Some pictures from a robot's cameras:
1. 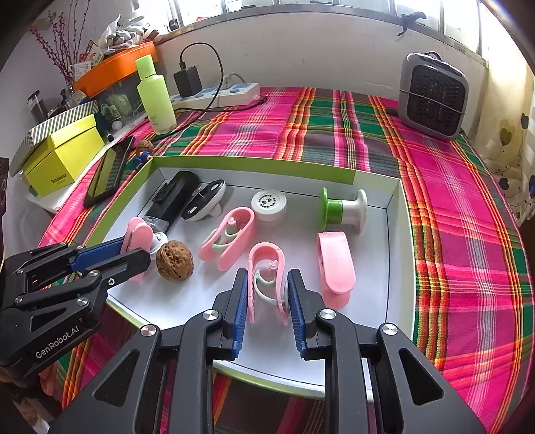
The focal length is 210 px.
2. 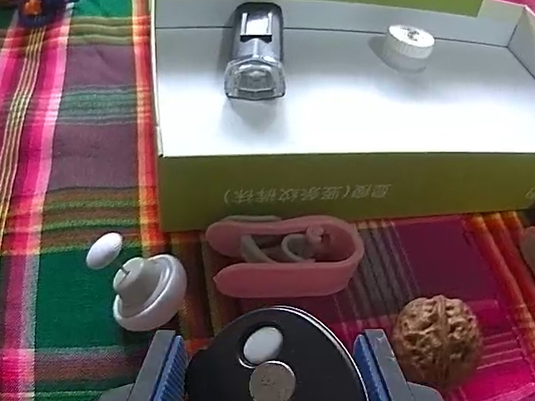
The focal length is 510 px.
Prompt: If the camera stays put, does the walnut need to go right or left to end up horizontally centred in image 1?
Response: Right.

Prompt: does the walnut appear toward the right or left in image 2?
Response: Right.

